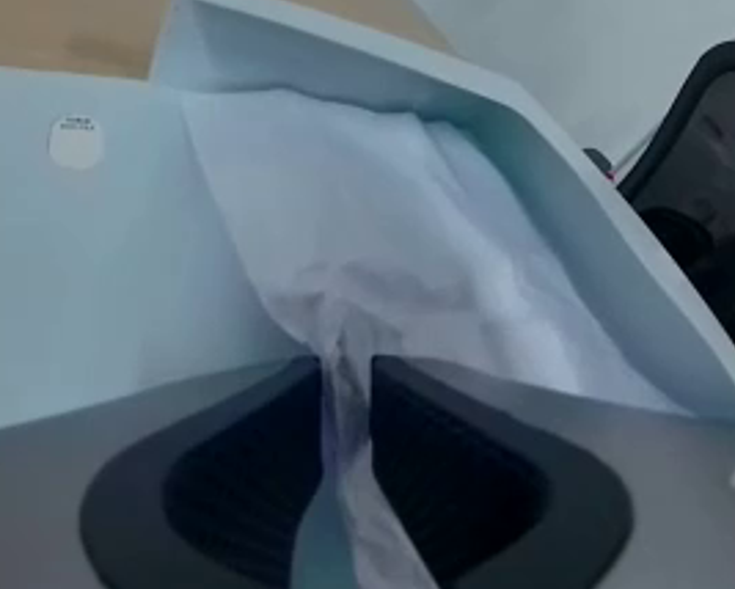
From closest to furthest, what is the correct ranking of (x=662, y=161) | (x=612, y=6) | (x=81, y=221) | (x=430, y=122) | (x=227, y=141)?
(x=81, y=221), (x=227, y=141), (x=430, y=122), (x=662, y=161), (x=612, y=6)

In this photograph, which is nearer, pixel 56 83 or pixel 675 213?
pixel 56 83

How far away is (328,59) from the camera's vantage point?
0.16 meters

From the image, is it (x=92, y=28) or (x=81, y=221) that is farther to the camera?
(x=92, y=28)

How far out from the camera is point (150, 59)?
172 millimetres

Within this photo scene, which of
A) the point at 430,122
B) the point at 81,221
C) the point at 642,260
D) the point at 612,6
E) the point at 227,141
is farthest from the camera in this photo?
the point at 612,6

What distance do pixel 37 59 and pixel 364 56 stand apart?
0.15m

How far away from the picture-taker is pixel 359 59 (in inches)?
6.31

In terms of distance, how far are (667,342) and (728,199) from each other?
1.899 ft

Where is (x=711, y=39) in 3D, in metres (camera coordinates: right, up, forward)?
(1.199, 0.761, 0.993)

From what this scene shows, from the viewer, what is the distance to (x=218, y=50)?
0.14m

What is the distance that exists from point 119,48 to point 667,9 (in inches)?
53.17

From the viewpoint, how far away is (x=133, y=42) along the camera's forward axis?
17.1cm

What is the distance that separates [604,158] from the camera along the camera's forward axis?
3.047ft

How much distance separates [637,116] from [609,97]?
9.61 inches

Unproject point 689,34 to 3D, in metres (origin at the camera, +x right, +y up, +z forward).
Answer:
(1.045, 0.733, 0.943)

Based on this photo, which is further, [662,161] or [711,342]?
[662,161]

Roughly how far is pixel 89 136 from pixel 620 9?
1.21 m

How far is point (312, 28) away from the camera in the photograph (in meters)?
0.14

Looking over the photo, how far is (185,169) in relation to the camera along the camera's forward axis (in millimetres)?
144

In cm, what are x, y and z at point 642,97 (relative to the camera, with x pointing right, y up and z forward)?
(95.7, 60.6, 115.7)

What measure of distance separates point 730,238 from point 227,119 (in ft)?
2.52

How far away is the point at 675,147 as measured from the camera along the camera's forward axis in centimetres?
53.8
